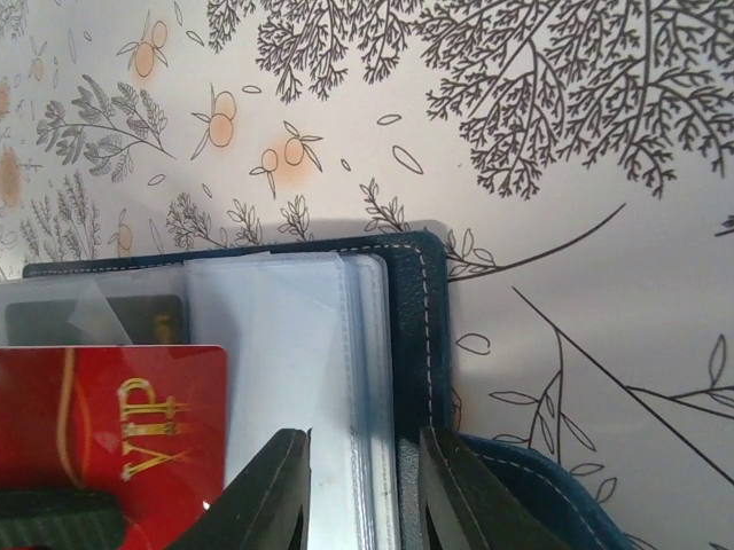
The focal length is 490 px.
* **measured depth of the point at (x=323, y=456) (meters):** 0.11
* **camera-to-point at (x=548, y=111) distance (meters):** 0.08
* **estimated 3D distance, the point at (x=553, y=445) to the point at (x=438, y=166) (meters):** 0.06
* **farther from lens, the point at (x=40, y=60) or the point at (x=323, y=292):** point at (x=40, y=60)
